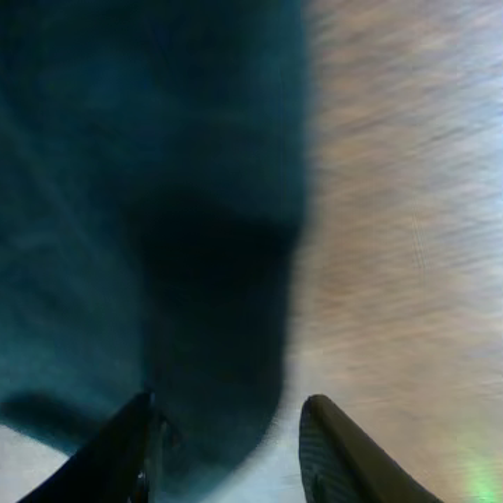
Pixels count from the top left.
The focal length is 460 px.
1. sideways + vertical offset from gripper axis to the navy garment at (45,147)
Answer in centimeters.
3.4 centimetres left / 5.4 centimetres up
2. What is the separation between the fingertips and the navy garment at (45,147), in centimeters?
Around 6.5 centimetres
